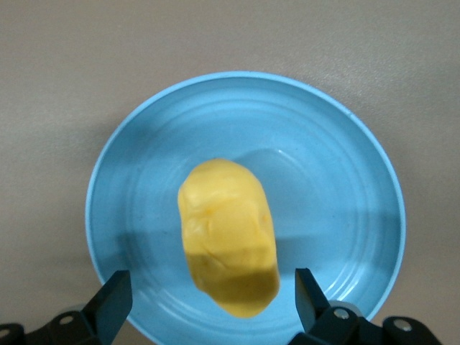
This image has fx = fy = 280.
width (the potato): 4.8 cm
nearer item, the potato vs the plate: the potato
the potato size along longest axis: 8.8 cm
